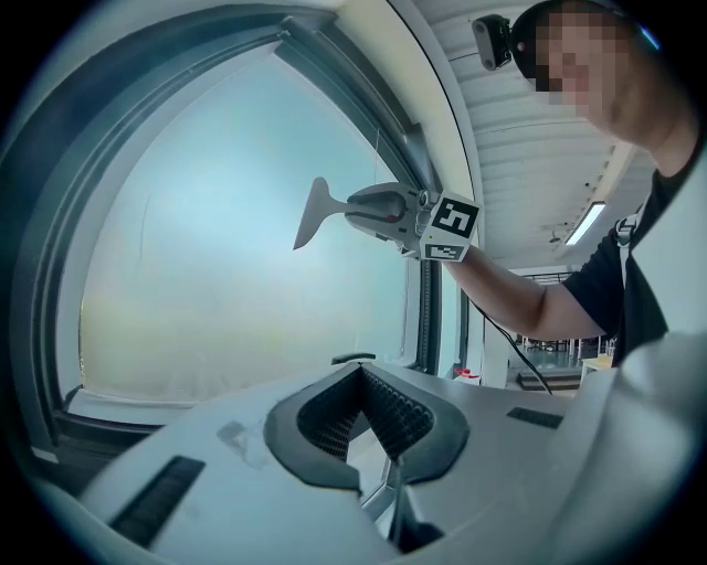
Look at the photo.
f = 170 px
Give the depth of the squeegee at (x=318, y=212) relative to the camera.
0.258 m
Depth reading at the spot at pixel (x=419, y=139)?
0.848 m
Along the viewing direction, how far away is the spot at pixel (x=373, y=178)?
0.506 m
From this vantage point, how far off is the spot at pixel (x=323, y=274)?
0.331 m
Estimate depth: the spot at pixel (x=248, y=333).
0.213 m
